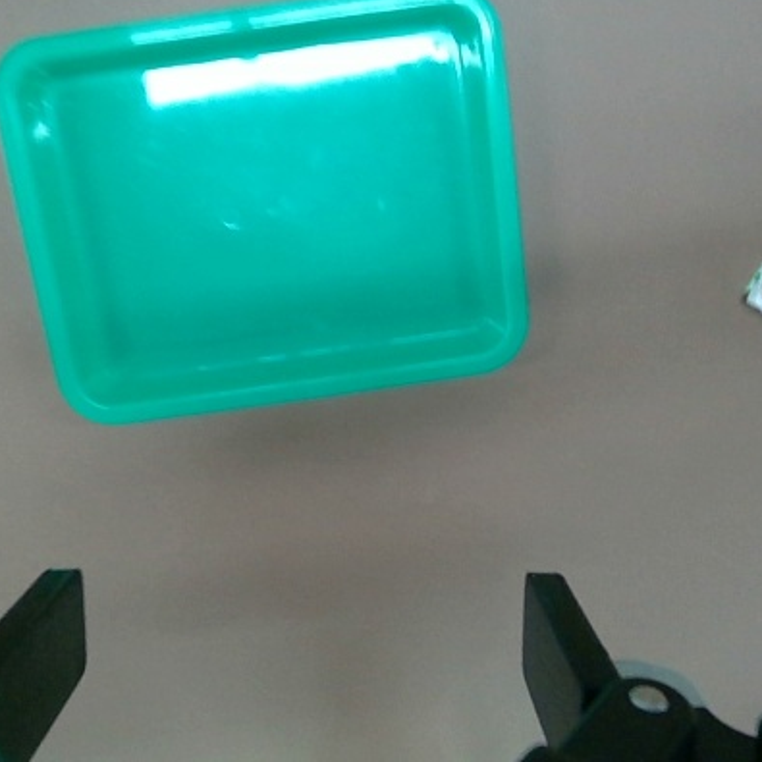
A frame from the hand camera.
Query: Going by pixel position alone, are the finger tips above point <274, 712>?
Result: Yes.
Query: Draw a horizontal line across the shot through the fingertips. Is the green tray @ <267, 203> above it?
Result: Yes.
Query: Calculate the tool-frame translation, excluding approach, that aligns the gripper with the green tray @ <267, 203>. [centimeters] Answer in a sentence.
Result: Aligning the claw with the green tray @ <267, 203> in the end effector's frame takes 5.1 cm left and 10.3 cm up.
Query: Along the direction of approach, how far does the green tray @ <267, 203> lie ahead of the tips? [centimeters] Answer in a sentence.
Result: Depth-wise, along the approach, the green tray @ <267, 203> lies in front of the fingers by 37.1 cm.
